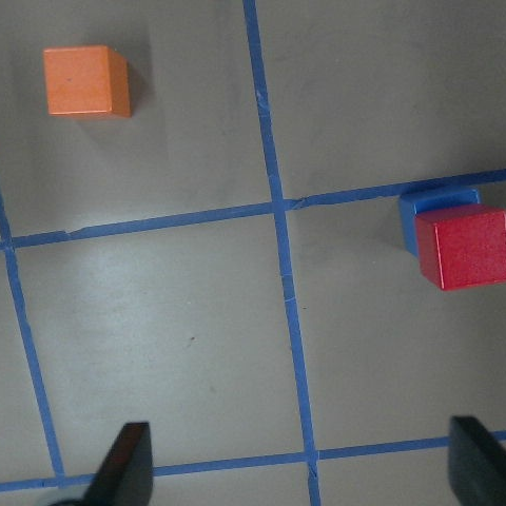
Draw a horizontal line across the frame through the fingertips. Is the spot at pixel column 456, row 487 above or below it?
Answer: Below
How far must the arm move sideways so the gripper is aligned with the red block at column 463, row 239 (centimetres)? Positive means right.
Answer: +12.6
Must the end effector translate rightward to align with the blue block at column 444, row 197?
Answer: Yes
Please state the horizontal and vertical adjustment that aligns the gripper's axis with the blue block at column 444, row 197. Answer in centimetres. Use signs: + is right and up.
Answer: [+12.8, +7.6]
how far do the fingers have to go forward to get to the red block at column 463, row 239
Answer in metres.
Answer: 0.180
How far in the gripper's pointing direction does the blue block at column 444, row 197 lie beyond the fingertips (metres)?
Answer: 0.224
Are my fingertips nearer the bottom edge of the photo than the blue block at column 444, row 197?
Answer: Yes
